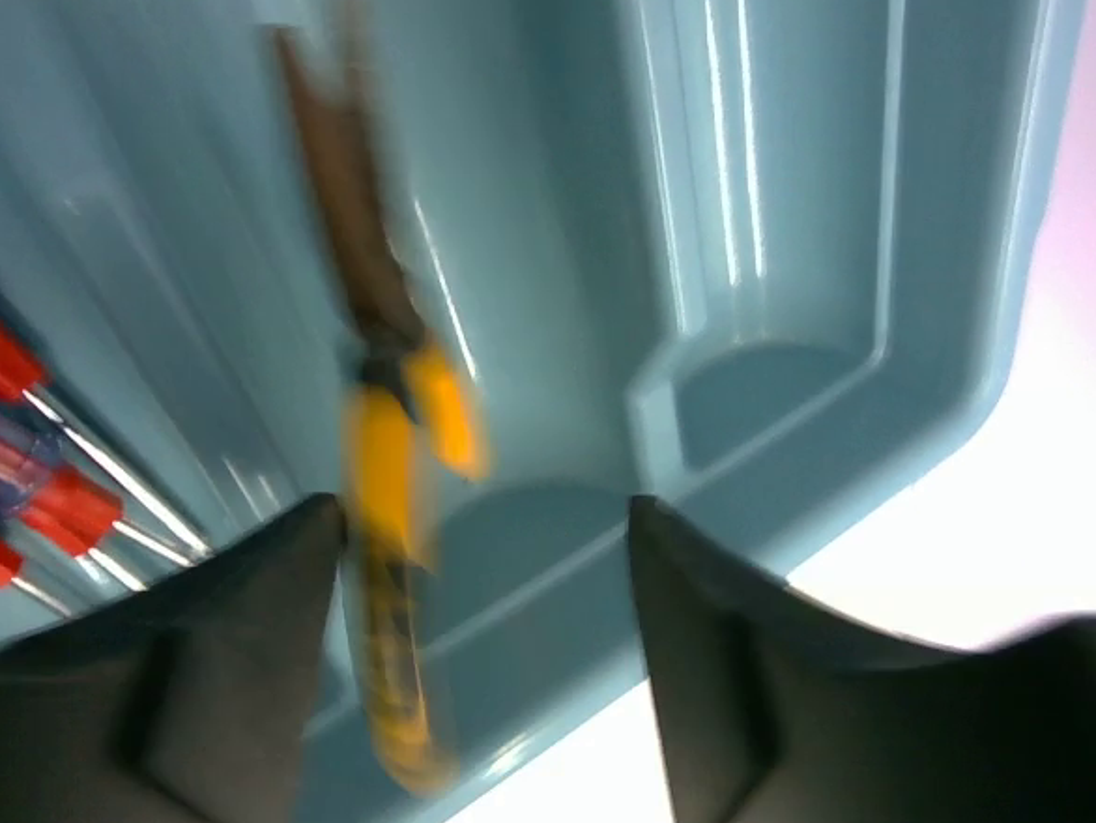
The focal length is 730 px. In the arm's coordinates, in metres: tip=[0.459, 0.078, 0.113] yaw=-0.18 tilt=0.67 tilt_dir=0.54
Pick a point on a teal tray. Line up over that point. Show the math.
Teal tray: at (805, 193)
Where the gripper would land: (337, 367)
Offset right in the image ≈ 0.172 m
Offset up in the image ≈ 0.037 m
Image right, in the arm's axes = (cos(yaw), sin(yaw)) = (cos(-0.18), sin(-0.18)) = (0.984, -0.179)
Image up, in the arm's axes = (-sin(yaw), cos(yaw)) = (0.179, 0.984)
Move = offset right · image right + offset up · image up = 0.172 · (0.984, -0.179) + 0.037 · (0.179, 0.984) = (0.176, 0.006) m
Target = tip + move = (0.459, 0.078) + (0.176, 0.006) = (0.635, 0.084) m
Length of the move = √(0.176² + 0.006²) = 0.176 m
Lined up already (within 0.02 m)? 0.176 ≥ 0.02, so no
